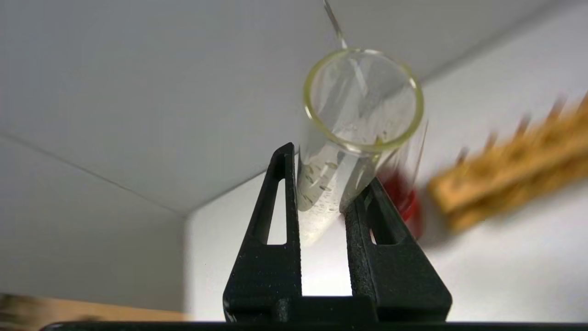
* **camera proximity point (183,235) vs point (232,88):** point (232,88)
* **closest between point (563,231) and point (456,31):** point (563,231)
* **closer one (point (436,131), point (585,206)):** point (585,206)
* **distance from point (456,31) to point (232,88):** 310mm
